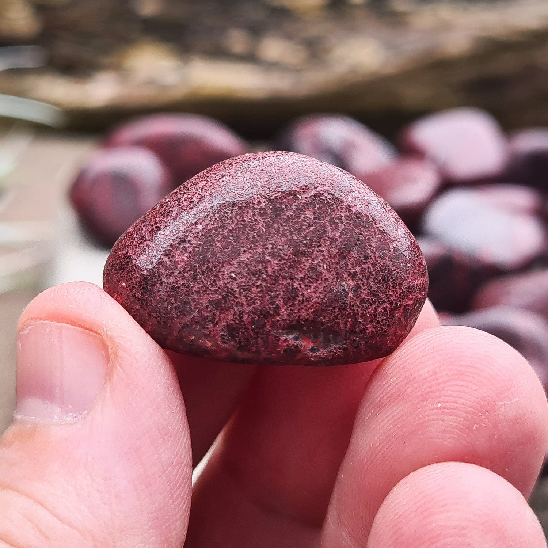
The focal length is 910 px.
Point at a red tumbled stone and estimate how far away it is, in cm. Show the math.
Position in the image: (272, 266)
Opposite edges: (108, 259), (426, 272)
Span in pixels = √((426 − 108)² + (272 − 259)²) = 318 px
True span ≈ 3.6 cm
Distance = focal length × true span / span in pixels = 910 × 3.6 / 318 = 10.3 cm
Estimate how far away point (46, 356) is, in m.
0.101
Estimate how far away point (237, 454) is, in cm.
13.4
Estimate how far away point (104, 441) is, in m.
0.098
